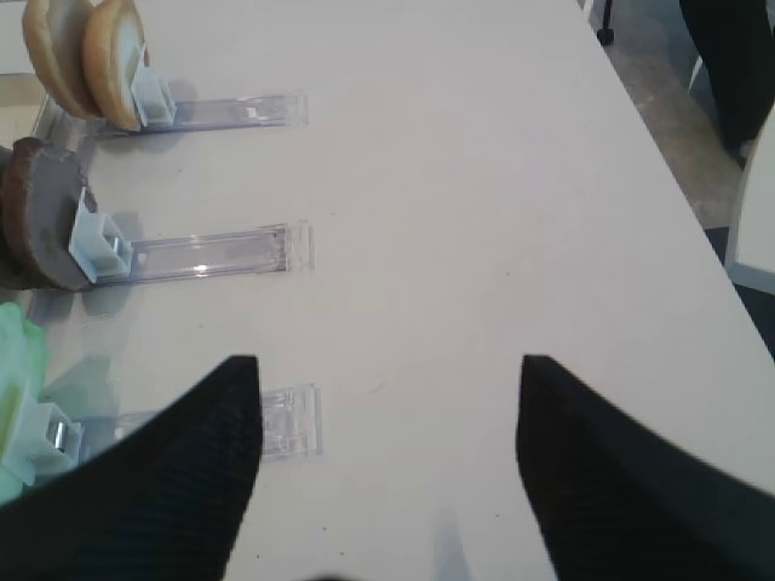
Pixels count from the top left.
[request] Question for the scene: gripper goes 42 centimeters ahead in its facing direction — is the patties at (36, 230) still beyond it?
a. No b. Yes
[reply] a
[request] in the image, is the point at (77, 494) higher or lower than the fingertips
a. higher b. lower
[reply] b
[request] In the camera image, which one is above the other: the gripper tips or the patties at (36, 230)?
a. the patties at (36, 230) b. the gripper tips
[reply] a
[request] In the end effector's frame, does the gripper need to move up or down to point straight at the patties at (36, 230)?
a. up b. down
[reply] b
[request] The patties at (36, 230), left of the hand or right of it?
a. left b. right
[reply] a
